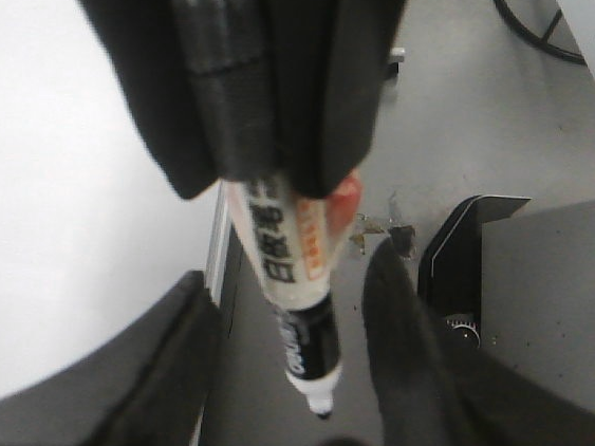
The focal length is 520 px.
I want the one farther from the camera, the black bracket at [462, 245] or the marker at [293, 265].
The black bracket.
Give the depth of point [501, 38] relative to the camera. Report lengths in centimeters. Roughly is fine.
113 cm.
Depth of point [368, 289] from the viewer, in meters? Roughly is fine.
0.12 m.
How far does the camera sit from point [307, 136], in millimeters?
68 mm.
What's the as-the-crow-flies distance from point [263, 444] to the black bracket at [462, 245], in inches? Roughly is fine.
20 in.
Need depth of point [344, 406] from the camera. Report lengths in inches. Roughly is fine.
39 in.
